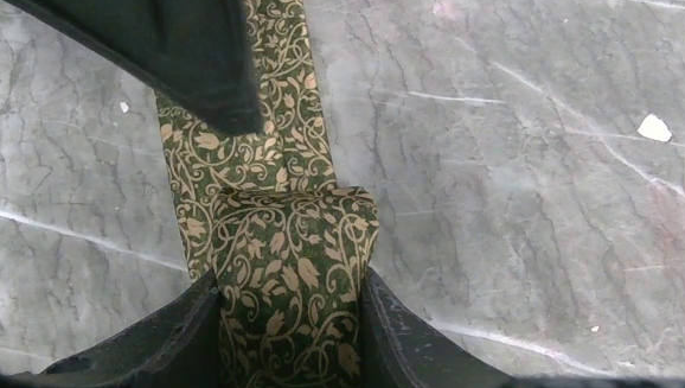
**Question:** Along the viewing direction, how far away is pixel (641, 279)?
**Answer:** roughly 15.9 cm

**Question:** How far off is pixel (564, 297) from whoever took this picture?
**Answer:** roughly 15.8 cm

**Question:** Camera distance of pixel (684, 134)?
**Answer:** roughly 17.1 cm

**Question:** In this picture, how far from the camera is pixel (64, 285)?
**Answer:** roughly 16.6 cm

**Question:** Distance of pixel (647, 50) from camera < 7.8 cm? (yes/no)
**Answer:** no

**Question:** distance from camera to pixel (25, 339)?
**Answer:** roughly 16.2 cm

